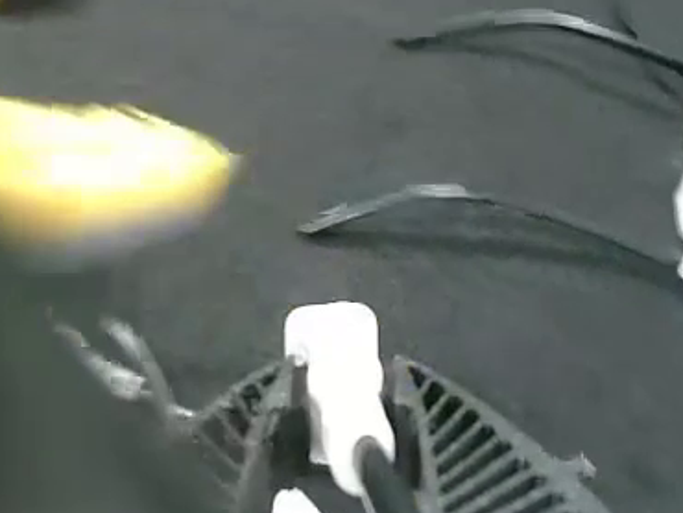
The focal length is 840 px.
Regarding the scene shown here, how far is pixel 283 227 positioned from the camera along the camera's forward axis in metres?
0.26

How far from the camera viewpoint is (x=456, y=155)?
0.28 meters

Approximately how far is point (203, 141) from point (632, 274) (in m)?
0.14

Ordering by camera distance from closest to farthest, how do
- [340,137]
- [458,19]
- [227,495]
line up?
1. [227,495]
2. [340,137]
3. [458,19]

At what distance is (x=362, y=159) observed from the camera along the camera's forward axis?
0.28m

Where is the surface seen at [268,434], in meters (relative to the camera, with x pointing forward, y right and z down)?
(0.104, -0.009, 0.022)

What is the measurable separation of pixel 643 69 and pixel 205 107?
0.508 feet

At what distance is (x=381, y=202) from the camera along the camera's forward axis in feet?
0.88

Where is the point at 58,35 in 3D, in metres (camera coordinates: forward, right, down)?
(0.308, -0.102, -0.080)

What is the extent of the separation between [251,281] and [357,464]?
14.2 centimetres

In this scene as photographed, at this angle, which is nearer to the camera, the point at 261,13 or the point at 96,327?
the point at 96,327

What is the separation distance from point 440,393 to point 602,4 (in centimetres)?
23.8

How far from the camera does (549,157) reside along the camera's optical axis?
0.898ft

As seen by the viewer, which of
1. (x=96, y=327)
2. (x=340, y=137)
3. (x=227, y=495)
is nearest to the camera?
(x=227, y=495)

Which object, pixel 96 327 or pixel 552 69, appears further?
pixel 552 69

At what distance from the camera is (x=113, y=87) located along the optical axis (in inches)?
11.61

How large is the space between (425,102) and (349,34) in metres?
0.04

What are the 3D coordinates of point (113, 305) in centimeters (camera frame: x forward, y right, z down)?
(25.2, -6.7, 1.4)

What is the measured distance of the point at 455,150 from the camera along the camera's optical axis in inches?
10.88

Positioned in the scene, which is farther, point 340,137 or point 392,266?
point 340,137

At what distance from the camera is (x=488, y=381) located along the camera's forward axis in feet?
0.77

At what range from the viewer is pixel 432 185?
0.884ft

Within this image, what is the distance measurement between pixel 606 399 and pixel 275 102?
0.480ft
